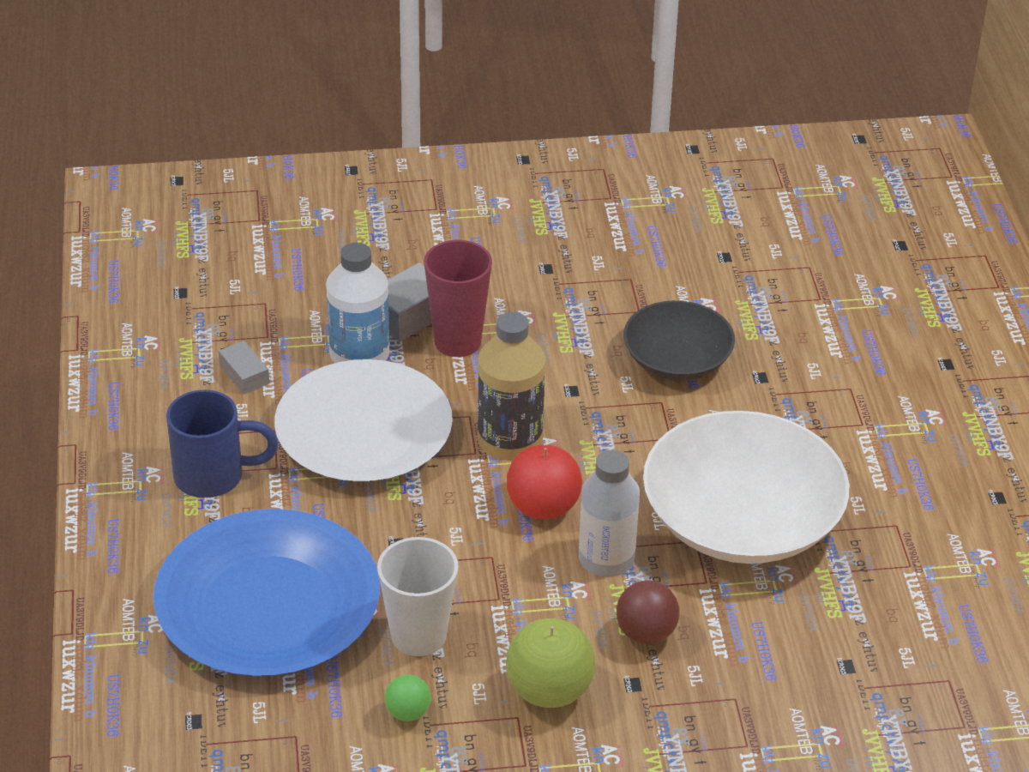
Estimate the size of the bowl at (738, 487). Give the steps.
Actual size ~ 18.9 cm
Edges: (645, 487), (848, 487)
Size in the image = 848 - 645 = 203 px
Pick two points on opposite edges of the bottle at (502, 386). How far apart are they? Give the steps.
Actual size ~ 6.3 cm
Edges: (478, 386), (544, 386)
Size in the image = 544 - 478 = 66 px
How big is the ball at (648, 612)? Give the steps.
Actual size ~ 5.6 cm
Edges: (616, 612), (679, 612)
Size in the image = 679 - 616 = 63 px
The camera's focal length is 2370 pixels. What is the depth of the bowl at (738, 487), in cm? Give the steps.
Distance = focal length * actual size / size in the image = 2370 * 18.9 / 203 = 220.7 cm
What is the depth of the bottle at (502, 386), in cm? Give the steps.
Distance = focal length * actual size / size in the image = 2370 * 6.3 / 66 = 226.2 cm
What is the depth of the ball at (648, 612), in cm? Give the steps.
Distance = focal length * actual size / size in the image = 2370 * 5.6 / 63 = 210.7 cm
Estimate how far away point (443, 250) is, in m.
2.375
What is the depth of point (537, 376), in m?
2.236
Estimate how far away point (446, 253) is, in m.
2.379
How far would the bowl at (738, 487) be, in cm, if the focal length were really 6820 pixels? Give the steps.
Distance = focal length * actual size / size in the image = 6820 * 18.9 / 203 = 635.0 cm
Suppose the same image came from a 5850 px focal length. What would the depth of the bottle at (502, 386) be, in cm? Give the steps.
Distance = focal length * actual size / size in the image = 5850 * 6.3 / 66 = 558.4 cm
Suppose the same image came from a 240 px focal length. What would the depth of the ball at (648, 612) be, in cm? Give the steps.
Distance = focal length * actual size / size in the image = 240 * 5.6 / 63 = 21.3 cm
